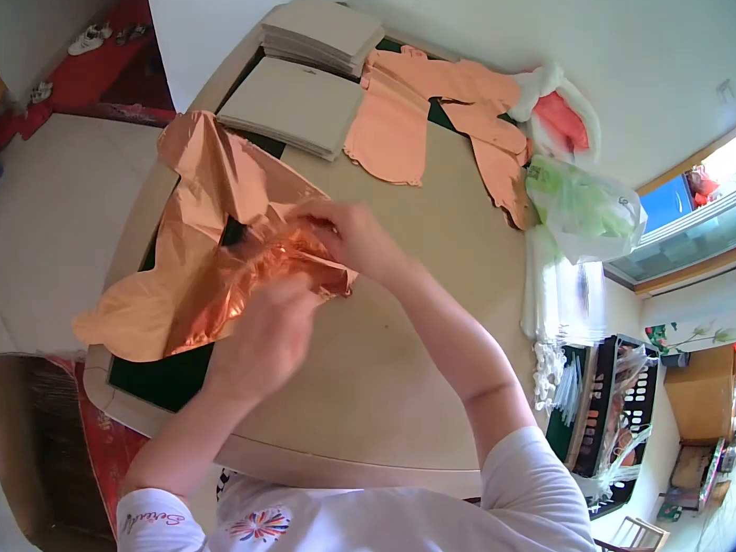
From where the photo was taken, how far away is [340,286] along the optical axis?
0.439 metres

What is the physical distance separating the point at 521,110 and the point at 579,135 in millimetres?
187

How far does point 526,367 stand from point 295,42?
0.724 metres

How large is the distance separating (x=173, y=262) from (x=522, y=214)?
0.625 metres

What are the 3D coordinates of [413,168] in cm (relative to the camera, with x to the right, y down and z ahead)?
(7.9, -18.0, 52.4)

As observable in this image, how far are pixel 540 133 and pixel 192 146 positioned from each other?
2.440ft

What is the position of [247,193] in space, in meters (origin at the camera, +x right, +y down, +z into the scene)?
(-0.159, -0.109, 0.396)

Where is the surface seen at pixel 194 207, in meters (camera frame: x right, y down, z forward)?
(-0.240, -0.095, 0.397)

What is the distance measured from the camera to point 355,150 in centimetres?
49.9

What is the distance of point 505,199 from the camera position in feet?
1.907

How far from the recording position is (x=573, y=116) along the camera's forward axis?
0.658m

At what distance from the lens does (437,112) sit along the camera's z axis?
0.596m

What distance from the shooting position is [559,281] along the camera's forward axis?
0.563 m

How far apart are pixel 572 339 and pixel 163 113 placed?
1619 millimetres

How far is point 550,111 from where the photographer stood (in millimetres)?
660

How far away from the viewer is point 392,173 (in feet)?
1.672

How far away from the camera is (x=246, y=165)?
0.411 metres
